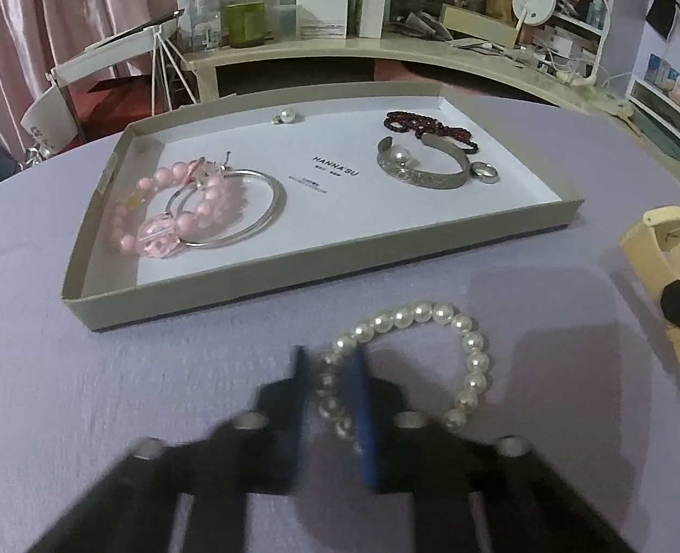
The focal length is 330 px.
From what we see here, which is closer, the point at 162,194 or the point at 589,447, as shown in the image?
the point at 589,447

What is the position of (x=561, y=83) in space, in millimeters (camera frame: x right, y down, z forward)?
(550, -471, 580)

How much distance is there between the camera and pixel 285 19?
0.534 m

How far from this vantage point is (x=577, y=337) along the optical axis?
0.140 meters

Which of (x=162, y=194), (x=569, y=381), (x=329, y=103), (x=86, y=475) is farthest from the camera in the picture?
(x=329, y=103)

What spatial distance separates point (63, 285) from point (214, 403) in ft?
0.292

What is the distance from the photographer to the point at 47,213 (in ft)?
0.627

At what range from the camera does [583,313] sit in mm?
150

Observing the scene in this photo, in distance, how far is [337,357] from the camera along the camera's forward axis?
130 millimetres

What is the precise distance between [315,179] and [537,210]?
13.8 centimetres

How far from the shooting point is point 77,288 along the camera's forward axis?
0.123m

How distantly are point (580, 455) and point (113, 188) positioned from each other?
301 mm

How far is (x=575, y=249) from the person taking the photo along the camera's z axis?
182mm

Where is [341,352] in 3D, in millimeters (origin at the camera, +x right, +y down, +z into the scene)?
(1, 30, 131)

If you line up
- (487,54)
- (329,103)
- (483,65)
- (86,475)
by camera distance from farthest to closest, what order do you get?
(487,54)
(483,65)
(329,103)
(86,475)

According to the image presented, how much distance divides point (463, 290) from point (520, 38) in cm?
98.4

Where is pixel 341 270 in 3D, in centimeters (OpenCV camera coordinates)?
(0.1, -0.3, 15.1)

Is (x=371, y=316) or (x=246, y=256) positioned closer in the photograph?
(x=371, y=316)

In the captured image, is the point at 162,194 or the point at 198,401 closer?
the point at 198,401

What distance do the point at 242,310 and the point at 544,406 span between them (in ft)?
0.469

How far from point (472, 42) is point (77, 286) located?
3.123 feet

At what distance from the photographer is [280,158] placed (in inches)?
8.86

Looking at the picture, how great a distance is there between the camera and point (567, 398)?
0.394ft
